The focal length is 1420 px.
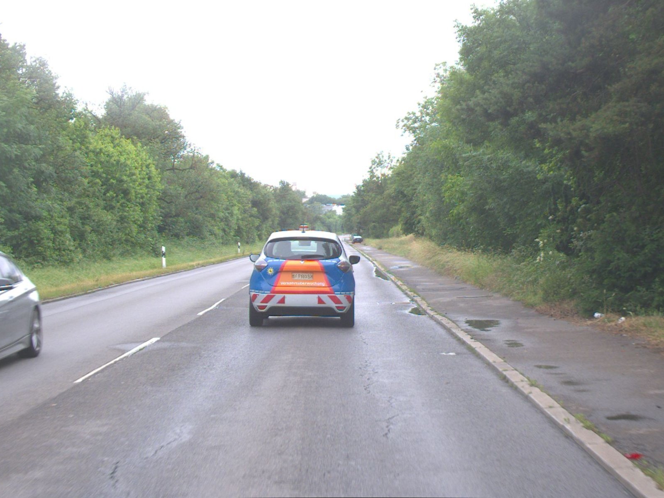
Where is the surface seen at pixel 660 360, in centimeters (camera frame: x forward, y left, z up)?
(1533, -356, -119)

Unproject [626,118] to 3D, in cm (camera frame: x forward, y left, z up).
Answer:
(1989, -413, 183)

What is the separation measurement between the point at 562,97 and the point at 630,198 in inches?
194

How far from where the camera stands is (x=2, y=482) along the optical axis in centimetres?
863

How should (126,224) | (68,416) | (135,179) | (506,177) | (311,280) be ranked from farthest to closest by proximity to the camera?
(135,179)
(126,224)
(506,177)
(311,280)
(68,416)

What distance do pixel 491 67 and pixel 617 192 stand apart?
11.5 m

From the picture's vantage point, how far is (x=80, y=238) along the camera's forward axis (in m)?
56.0

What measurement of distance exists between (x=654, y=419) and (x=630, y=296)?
1034cm

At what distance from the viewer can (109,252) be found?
63.0 m

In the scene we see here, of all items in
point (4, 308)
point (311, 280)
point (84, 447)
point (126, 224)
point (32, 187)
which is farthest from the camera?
point (126, 224)

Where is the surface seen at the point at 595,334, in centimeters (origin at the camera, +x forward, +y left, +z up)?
(1938, -360, -115)

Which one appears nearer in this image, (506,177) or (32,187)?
(506,177)

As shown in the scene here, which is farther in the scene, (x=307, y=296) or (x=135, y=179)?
(x=135, y=179)

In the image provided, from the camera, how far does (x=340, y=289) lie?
21.8 meters

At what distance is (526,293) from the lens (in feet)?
96.3

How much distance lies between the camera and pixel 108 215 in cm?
6443

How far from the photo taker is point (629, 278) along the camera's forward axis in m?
21.8

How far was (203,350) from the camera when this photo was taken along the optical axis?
18316 mm

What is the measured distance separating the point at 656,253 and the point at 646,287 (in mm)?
1041

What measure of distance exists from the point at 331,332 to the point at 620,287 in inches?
177

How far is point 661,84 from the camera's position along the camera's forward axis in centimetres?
2006

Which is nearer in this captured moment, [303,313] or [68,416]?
[68,416]

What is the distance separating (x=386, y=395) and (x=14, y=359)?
490 cm
